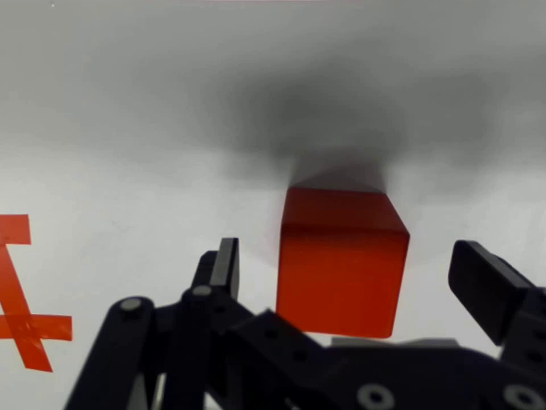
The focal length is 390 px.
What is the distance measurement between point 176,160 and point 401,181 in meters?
0.11

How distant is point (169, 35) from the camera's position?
0.18 metres

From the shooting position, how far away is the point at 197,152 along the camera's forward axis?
0.20m

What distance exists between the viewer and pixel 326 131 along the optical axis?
0.19 metres

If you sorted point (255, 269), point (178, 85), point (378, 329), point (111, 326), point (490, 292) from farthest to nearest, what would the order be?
1. point (255, 269)
2. point (178, 85)
3. point (378, 329)
4. point (490, 292)
5. point (111, 326)

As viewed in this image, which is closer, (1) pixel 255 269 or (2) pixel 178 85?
(2) pixel 178 85

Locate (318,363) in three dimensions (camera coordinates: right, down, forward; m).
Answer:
(0.009, 0.033, 0.081)

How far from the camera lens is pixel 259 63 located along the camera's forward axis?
0.587ft

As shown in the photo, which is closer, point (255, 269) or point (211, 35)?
point (211, 35)

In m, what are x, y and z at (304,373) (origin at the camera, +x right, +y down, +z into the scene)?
(0.006, 0.034, 0.078)

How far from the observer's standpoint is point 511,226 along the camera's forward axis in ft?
0.65

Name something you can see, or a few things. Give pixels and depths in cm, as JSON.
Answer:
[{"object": "marked zone", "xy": [1, 267], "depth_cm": 22.9}, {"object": "orange block", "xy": [342, 285], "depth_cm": 15.8}]

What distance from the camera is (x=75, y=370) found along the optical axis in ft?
0.83

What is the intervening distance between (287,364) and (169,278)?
0.15 m

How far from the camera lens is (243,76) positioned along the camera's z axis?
181 mm

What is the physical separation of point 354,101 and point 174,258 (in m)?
0.13

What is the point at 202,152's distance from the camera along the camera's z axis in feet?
0.64

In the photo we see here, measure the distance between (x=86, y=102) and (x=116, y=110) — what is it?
0.01m
